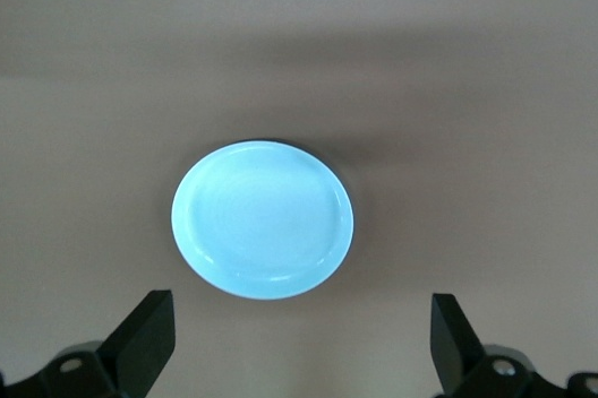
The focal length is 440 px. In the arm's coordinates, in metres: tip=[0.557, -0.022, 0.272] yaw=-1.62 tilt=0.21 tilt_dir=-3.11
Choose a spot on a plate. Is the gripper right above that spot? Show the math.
Plate: pixel (263, 214)
Where the gripper would land: (316, 114)
Error right in the picture ≈ -0.059 m
Error up in the picture ≈ -0.108 m
Picture right, in the arm's axes = (cos(yaw), sin(yaw)) = (cos(-1.62), sin(-1.62)) = (-0.049, -0.999)
Picture up, in the arm's axes = (-sin(yaw), cos(yaw)) = (0.999, -0.049)
Move = error right × picture right + error up × picture up = -0.059 × (-0.049, -0.999) + (-0.108) × (0.999, -0.049) = (-0.105, 0.064) m
New position = tip + move = (0.557, -0.022) + (-0.105, 0.064) = (0.452, 0.042) m
Distance to move = √((-0.105)² + 0.064²) = 0.123 m
Lined up (within 0.02 m)? 0.123 ≥ 0.02, so no
